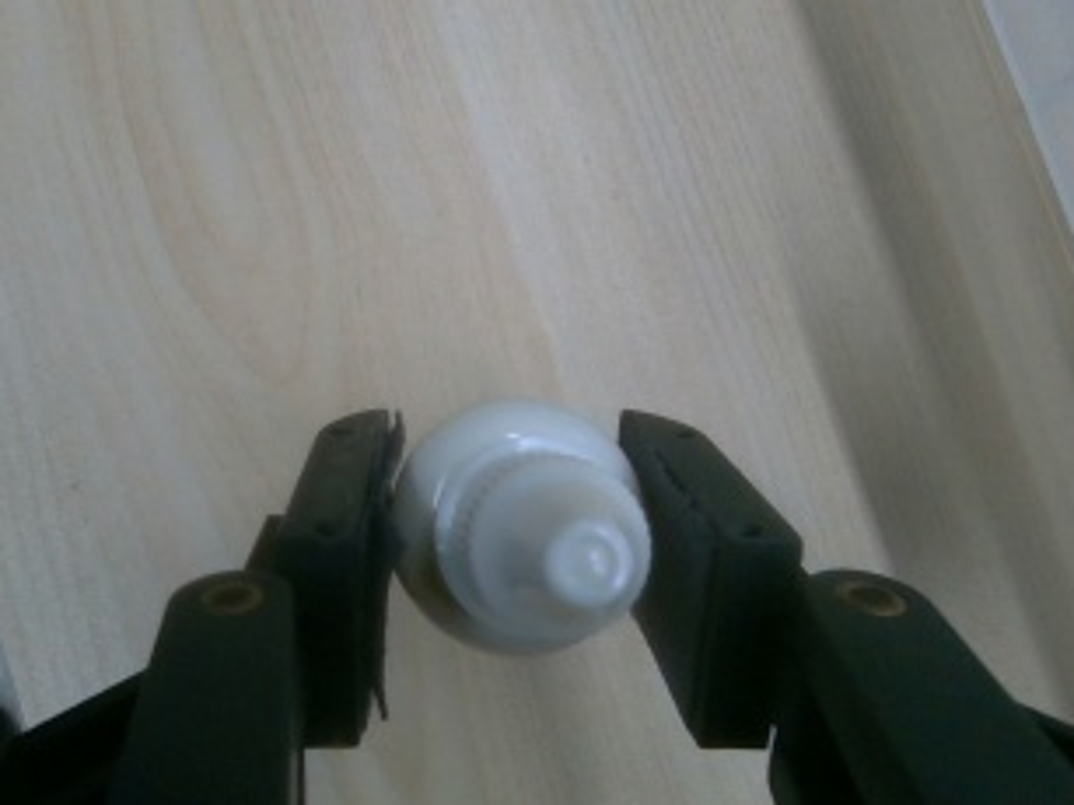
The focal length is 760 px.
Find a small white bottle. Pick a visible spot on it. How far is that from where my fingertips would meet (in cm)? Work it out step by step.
Where the fingertips would meet: at (492, 464), depth ≈ 11.2 cm
Small white bottle: at (519, 516), depth ≈ 7.5 cm
Forward = object depth − fingertip depth = 7.5 − 11.2 = -3.7 cm
Right of the fingertips ≈ 0.0 cm
Down from the fingertips ≈ 0.3 cm
Total distance = √(forward² + right² + down²) = √((-3.7)² + 0.0² + 0.3²) = 3.7 cm
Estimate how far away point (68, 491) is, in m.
0.135
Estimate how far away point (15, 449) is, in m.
0.135
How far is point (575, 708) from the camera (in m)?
0.137
